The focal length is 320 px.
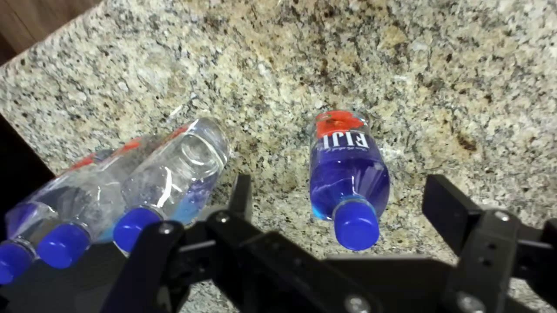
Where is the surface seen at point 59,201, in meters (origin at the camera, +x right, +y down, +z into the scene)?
(-0.204, 0.041, 0.296)

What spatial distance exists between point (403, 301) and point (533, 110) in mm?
370

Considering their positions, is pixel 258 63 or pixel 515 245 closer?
pixel 515 245

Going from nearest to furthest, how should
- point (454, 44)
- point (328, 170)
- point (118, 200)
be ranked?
point (328, 170), point (118, 200), point (454, 44)

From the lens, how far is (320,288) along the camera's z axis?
0.074 m

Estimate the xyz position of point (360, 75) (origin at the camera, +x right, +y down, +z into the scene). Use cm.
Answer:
(8.7, -8.9, 34.6)

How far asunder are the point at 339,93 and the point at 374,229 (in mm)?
186

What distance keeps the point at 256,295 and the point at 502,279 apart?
6.6 cm

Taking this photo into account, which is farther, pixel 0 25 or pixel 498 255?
pixel 0 25

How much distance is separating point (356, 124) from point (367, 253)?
0.745 feet

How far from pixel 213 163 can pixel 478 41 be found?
11.60 inches

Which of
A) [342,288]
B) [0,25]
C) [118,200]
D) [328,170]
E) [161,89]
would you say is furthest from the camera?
[0,25]

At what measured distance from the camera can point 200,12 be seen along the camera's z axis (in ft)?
1.091

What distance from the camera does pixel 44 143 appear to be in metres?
0.422

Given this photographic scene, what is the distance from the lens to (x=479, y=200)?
1.312 feet

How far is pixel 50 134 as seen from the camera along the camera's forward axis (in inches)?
16.30

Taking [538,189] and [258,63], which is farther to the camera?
[538,189]

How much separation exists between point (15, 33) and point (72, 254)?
1.368m

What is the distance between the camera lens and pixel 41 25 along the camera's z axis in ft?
3.856

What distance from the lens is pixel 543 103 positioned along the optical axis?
0.341 metres

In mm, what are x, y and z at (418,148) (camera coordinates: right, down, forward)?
(163, -11, 377)

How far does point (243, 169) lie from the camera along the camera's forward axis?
411 mm

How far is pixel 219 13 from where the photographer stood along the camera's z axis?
33.1 cm
